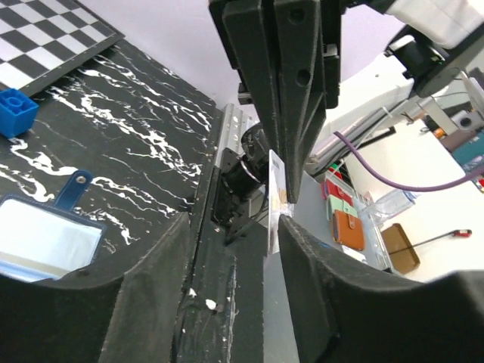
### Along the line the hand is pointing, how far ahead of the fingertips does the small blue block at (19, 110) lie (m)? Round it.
0.19 m.

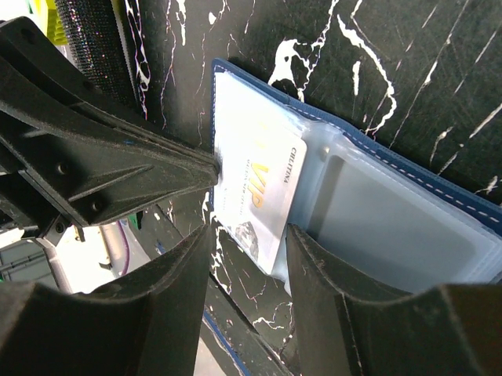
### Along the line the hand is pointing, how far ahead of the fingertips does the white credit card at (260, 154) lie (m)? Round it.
0.02 m.

